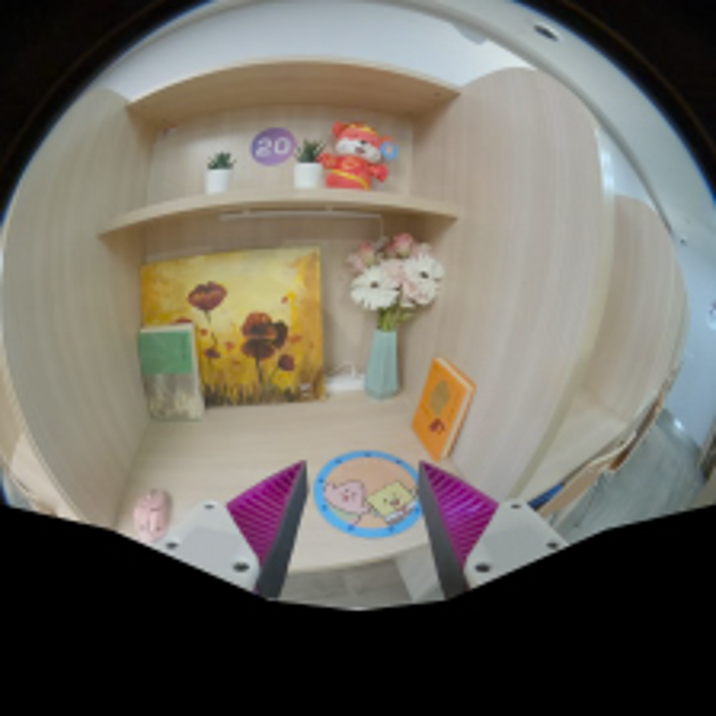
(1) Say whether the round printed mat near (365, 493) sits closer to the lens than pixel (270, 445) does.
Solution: Yes.
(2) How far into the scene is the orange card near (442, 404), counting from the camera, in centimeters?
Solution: 54.8
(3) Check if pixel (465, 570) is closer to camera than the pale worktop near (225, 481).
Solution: Yes.
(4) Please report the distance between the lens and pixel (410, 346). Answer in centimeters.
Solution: 75.7
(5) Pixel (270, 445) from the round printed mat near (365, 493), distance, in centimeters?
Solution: 24.1
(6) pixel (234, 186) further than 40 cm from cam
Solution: Yes.
